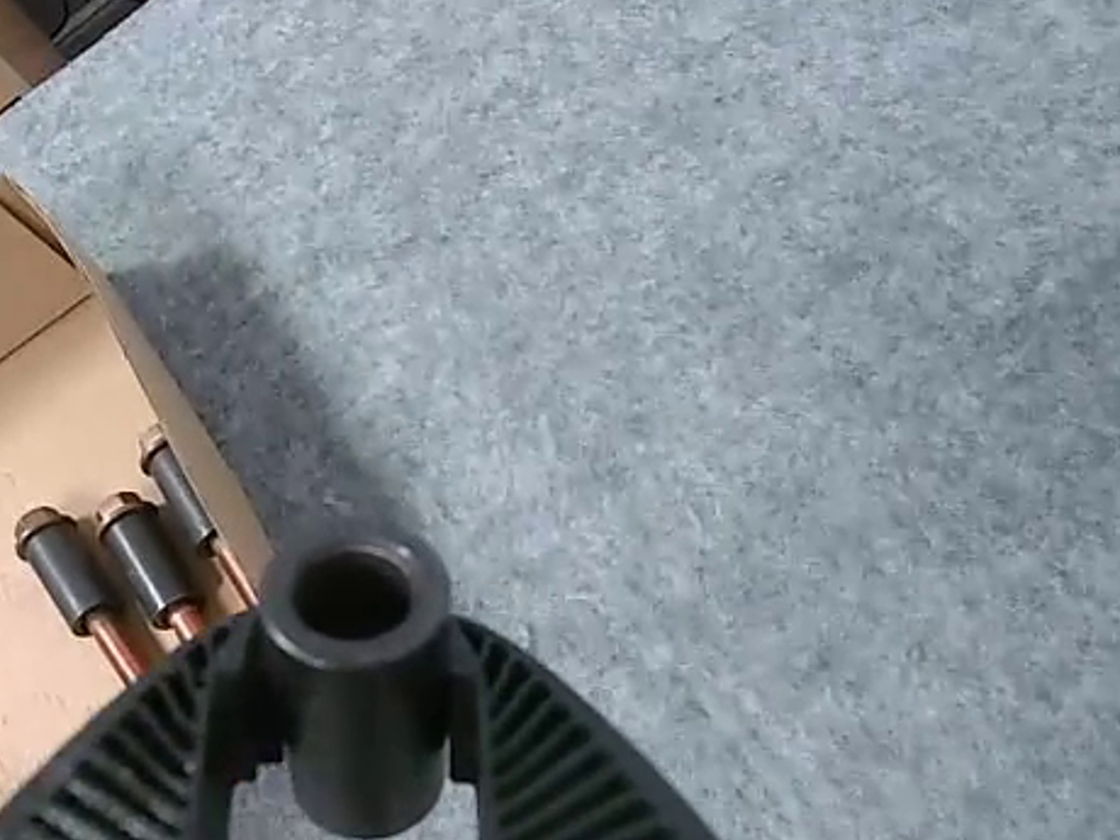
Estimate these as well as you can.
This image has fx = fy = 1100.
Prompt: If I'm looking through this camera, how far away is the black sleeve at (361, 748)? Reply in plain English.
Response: From where the picture was taken, the black sleeve at (361, 748) is about 12.1 cm away.

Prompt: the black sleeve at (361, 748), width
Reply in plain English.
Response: The black sleeve at (361, 748) is approximately 2.0 cm in width.

